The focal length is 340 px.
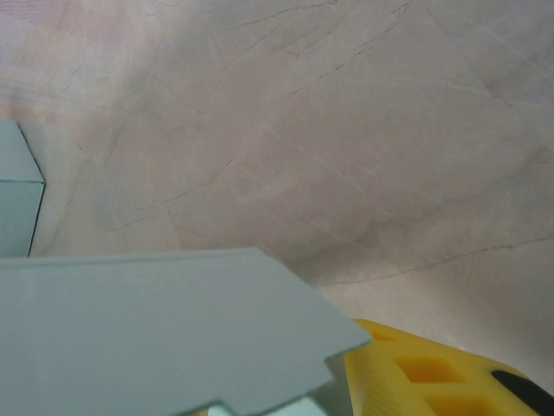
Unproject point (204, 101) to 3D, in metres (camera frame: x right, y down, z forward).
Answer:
(-0.034, -0.053, 0.168)

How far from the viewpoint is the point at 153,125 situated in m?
0.197

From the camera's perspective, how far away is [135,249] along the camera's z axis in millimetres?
217

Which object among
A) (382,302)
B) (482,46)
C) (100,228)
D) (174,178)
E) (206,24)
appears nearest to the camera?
(482,46)

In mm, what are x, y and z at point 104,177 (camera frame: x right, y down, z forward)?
(-119, -23, 239)

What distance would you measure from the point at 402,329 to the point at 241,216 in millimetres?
80

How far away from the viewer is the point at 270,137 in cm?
14.3

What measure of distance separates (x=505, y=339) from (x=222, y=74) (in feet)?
0.488

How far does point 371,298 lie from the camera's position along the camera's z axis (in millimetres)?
118

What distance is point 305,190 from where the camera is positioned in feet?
0.436

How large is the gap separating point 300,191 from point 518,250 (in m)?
0.073

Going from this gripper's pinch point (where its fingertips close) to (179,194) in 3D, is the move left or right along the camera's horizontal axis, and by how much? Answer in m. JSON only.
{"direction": "left", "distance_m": 0.052}

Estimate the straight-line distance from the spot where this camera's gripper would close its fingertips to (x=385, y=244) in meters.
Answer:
0.048

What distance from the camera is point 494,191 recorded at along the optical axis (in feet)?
0.308

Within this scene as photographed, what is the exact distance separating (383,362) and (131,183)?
19.2cm

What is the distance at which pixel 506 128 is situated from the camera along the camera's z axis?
0.091 m

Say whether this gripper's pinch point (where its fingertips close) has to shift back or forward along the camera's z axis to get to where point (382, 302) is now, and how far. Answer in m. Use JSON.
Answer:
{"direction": "forward", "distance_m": 0.023}

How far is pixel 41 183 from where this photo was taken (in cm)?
30.7

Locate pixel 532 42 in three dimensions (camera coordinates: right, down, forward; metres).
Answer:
(0.067, -0.043, 0.087)

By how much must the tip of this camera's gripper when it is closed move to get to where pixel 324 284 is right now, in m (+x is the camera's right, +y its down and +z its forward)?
(0.018, -0.006, 0.037)

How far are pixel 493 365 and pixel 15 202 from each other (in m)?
0.365

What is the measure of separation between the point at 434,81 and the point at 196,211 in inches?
4.80

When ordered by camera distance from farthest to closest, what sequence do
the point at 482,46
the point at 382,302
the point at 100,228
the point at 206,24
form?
1. the point at 100,228
2. the point at 206,24
3. the point at 382,302
4. the point at 482,46

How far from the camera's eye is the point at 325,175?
12.7cm

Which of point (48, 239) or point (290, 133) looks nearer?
point (290, 133)

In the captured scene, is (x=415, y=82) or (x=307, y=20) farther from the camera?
(x=307, y=20)

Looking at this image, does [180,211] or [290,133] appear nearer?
[290,133]
